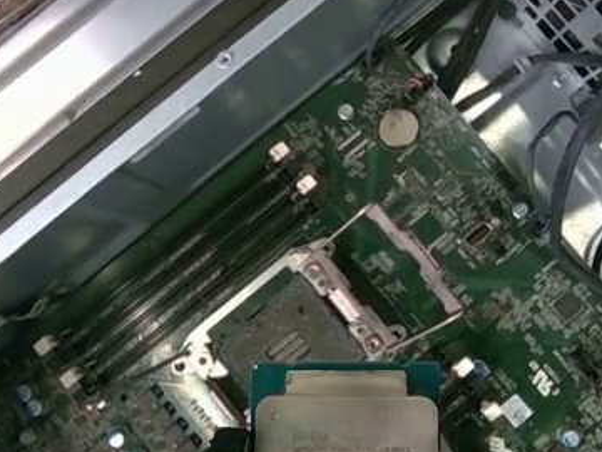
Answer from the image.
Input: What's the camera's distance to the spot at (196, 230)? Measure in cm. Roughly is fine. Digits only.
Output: 34
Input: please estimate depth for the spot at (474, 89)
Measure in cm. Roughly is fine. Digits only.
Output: 35
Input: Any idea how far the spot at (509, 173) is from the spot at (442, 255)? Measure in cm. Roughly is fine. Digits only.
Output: 5
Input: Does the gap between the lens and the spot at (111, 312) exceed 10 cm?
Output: Yep
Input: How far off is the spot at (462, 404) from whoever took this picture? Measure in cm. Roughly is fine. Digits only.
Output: 32
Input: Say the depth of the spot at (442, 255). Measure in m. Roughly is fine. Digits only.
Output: 0.33
